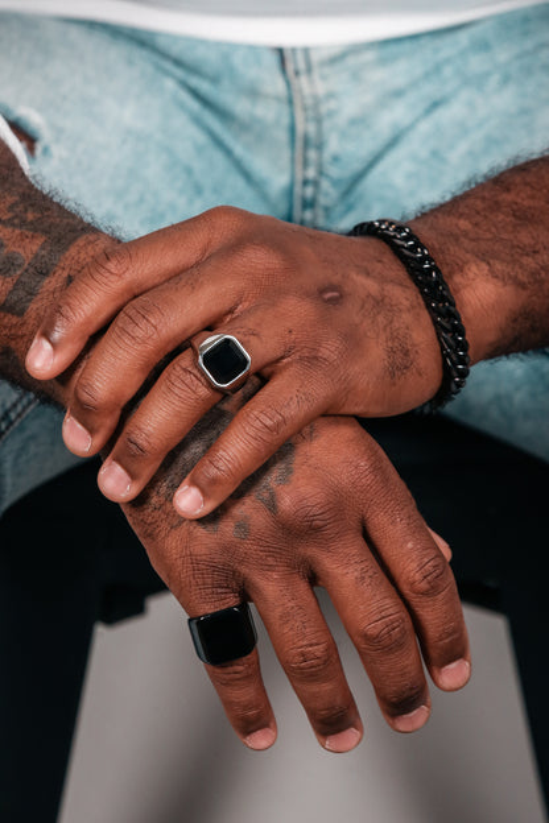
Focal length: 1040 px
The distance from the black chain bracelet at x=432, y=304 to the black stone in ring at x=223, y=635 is 14.1 cm.
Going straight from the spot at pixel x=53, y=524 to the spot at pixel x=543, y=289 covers 22.8 cm.
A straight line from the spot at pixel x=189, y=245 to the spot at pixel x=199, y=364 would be 4.6 cm long.
